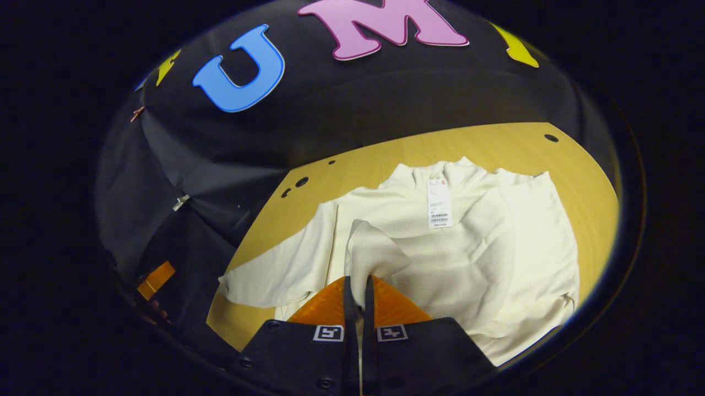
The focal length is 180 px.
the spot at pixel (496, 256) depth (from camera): 6.0 inches.
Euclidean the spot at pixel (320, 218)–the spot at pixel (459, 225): 10.5 inches.
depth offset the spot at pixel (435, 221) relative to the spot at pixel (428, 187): -2.3 inches.
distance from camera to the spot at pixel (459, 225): 9.2 inches.
